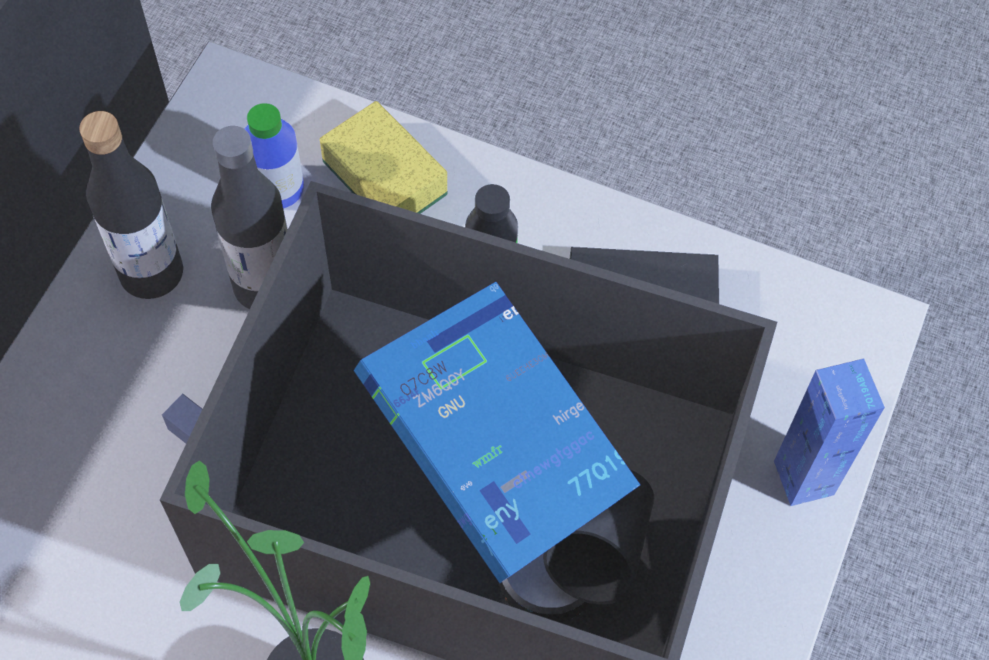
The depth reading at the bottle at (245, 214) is 128 centimetres.
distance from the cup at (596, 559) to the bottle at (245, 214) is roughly 41 centimetres
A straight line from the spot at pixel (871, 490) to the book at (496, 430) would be 123 centimetres long.
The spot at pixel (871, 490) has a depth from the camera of 228 centimetres.
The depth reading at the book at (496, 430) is 118 centimetres.
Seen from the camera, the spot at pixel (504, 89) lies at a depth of 260 centimetres.
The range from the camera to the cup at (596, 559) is 126 centimetres.
